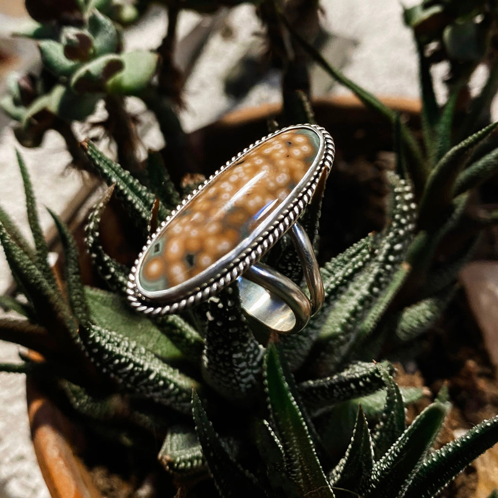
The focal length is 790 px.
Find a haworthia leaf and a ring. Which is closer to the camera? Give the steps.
Haworthia leaf: pixel (367, 287), depth ≈ 14.9 cm
Ring: pixel (242, 233), depth ≈ 11.2 cm
Comparison: 11.2 < 14.9
Answer: ring
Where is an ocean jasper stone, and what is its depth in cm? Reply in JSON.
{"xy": [228, 212], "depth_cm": 11.5}
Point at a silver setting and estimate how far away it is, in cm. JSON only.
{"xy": [247, 252], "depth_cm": 11.1}
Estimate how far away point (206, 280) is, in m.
0.11
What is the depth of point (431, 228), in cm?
17.7
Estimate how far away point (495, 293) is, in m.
0.19
